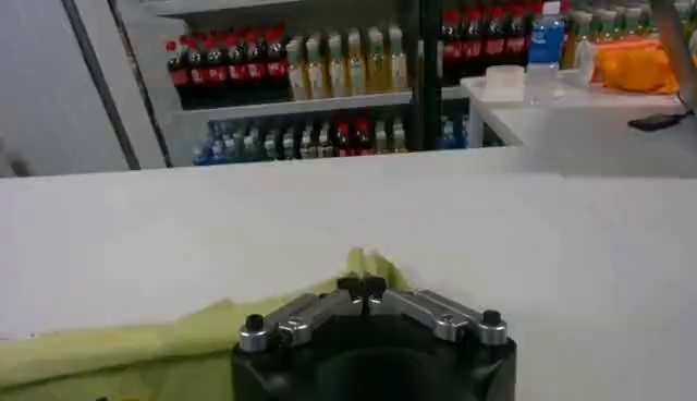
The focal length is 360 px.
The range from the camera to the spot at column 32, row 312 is 36 cm.
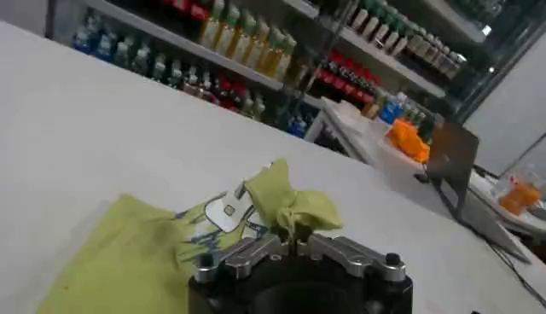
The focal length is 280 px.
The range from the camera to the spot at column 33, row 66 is 41 cm.
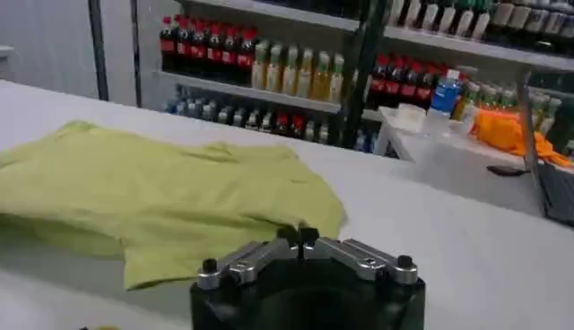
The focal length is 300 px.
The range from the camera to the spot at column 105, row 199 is 38 cm.
